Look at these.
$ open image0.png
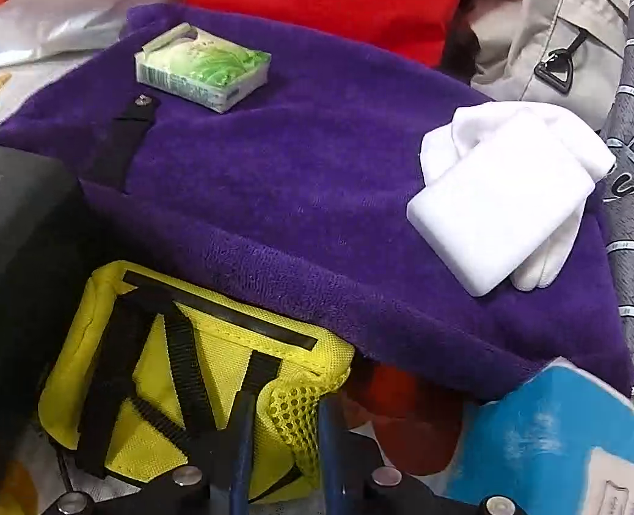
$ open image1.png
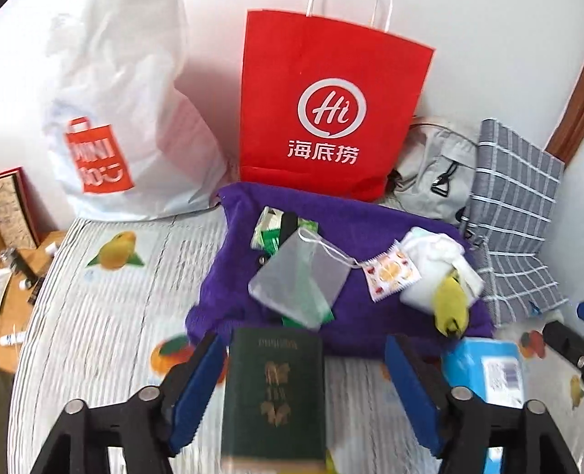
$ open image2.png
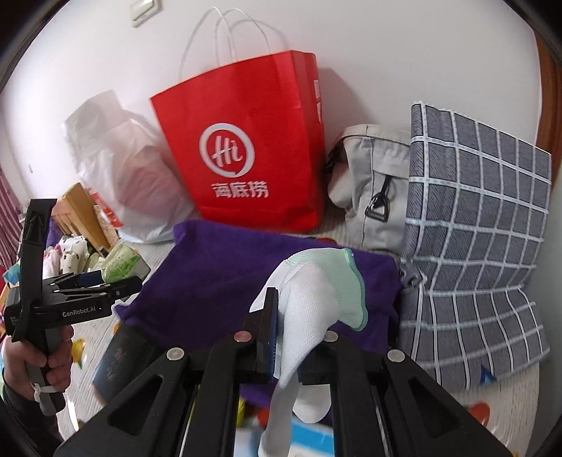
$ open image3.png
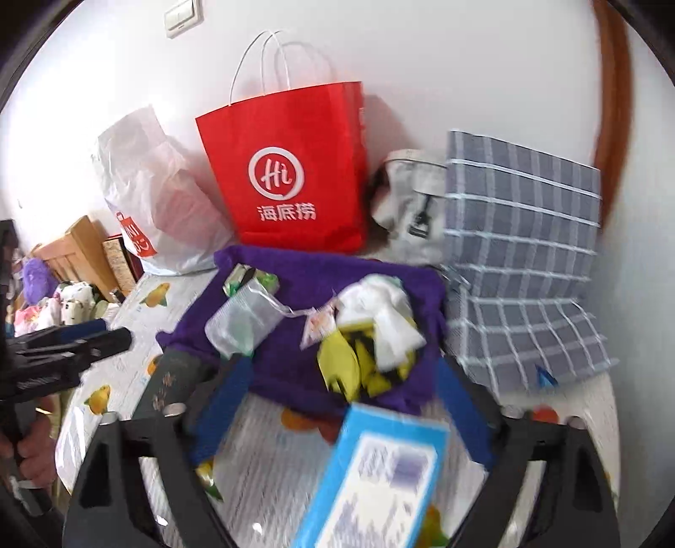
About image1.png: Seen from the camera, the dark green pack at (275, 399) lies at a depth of 18.2 cm.
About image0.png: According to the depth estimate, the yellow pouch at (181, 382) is 11.1 cm from the camera.
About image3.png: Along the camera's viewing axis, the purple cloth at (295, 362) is 29.9 cm out.
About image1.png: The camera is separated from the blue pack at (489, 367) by 21.5 cm.
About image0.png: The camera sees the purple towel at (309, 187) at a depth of 18.4 cm.
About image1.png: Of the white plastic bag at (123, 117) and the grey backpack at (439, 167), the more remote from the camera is the grey backpack.
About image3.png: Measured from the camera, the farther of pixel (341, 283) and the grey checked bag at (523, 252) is pixel (341, 283).
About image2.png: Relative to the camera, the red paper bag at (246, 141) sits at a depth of 25.5 cm.
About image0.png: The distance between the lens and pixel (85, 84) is 18.4 cm.
